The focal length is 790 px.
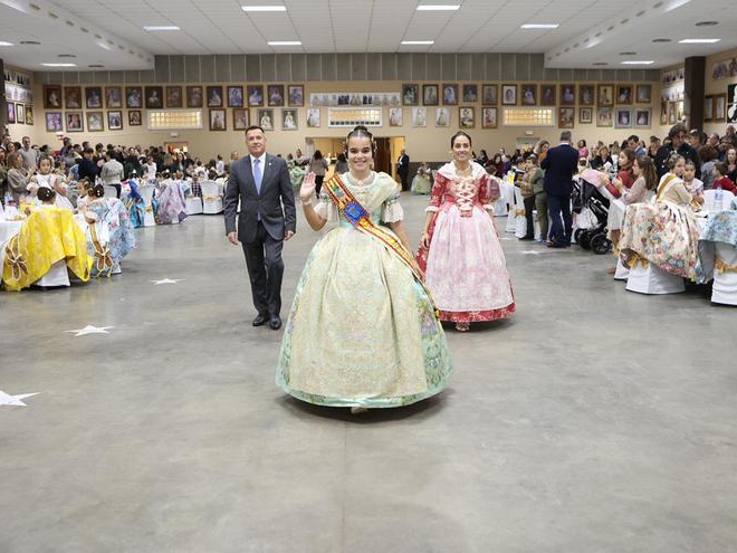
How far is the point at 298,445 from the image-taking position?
3.72m

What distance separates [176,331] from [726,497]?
169 inches

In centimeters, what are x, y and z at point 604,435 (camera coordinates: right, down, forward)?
(113, 76, 377)

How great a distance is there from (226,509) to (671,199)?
5569 millimetres

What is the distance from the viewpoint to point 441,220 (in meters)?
6.21

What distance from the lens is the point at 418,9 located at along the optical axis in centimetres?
1606

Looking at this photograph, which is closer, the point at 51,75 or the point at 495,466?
the point at 495,466

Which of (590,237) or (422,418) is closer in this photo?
(422,418)

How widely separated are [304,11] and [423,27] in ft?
11.6

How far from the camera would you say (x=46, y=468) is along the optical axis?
3.51 metres

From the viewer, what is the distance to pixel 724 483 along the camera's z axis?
3.19 metres

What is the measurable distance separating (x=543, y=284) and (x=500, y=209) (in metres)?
8.23

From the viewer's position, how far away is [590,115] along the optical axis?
24.6 m

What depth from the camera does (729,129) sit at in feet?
44.8

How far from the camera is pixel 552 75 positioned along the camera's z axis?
24148 millimetres

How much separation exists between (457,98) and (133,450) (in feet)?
71.7

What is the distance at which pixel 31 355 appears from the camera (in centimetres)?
552

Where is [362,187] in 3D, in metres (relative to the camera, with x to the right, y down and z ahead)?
(-0.03, -0.46, 4.13)

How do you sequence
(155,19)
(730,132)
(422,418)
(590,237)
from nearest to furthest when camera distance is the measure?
(422,418), (590,237), (730,132), (155,19)

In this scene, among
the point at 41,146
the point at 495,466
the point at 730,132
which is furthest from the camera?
the point at 41,146

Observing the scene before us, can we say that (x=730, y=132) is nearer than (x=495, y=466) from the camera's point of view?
No

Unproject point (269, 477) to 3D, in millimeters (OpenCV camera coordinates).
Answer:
(-415, 846, 3351)

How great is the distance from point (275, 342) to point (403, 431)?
2.10 m
